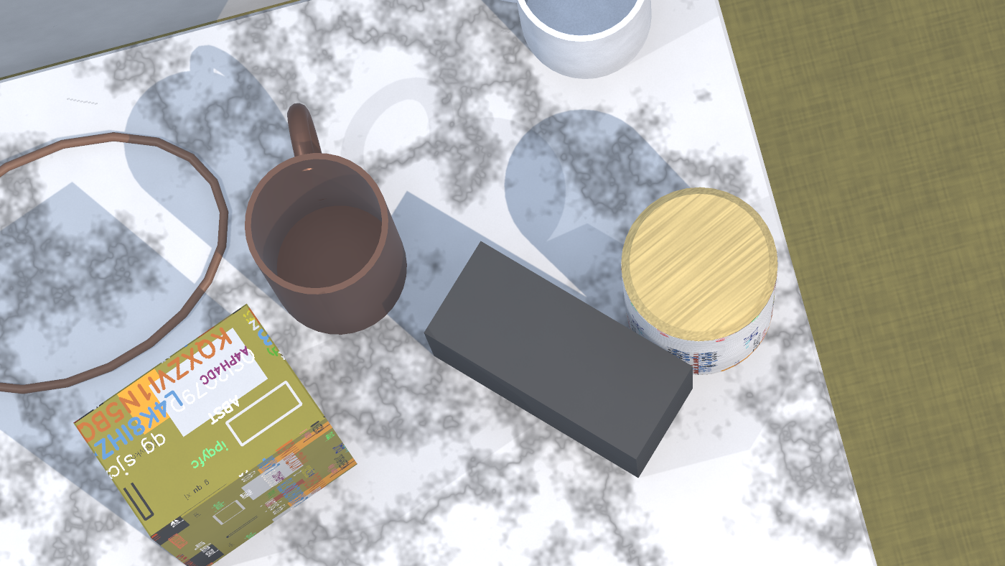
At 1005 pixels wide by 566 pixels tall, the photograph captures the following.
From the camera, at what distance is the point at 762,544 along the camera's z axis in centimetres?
181.5

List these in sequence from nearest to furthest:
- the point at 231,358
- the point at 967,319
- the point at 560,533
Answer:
the point at 231,358 < the point at 560,533 < the point at 967,319

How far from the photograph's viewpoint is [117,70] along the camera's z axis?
6.156 ft

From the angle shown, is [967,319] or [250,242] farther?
[967,319]

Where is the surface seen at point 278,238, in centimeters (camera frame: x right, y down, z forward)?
(-11.2, -2.2, 183.5)

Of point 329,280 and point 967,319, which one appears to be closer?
point 329,280

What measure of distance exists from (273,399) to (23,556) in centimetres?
22.1

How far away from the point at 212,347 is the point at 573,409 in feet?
0.615

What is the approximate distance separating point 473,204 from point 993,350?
1.007 m

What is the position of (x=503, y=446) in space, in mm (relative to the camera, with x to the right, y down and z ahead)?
(1, 81, 1831)

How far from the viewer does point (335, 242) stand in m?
1.850

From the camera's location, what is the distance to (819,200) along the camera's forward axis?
2.808 metres

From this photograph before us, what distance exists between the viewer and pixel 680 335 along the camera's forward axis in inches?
68.01

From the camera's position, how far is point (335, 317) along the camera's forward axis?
179.6 cm

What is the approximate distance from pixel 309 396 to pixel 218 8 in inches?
46.78

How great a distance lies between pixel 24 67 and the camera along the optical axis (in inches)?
112.13

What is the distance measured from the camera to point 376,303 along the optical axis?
1806 millimetres
